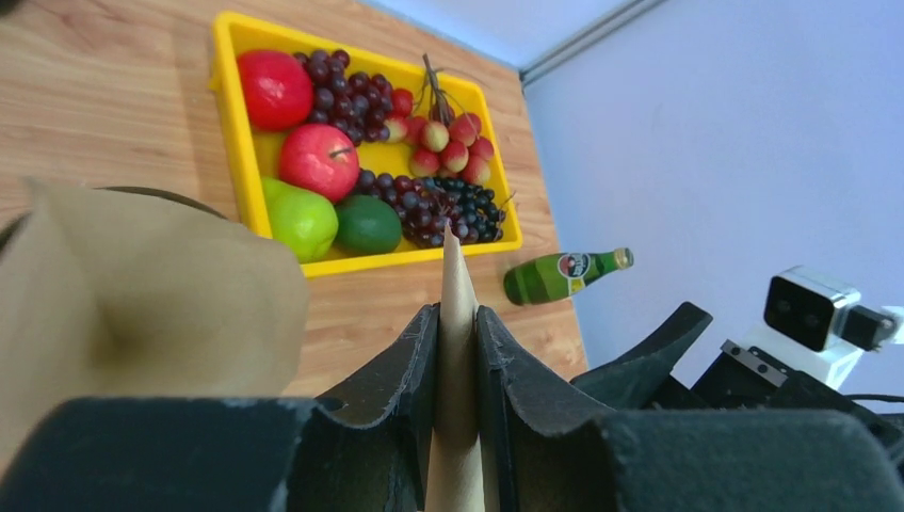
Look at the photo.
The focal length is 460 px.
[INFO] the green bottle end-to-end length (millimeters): 186
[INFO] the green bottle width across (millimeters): 56
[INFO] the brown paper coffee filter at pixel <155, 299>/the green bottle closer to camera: brown paper coffee filter
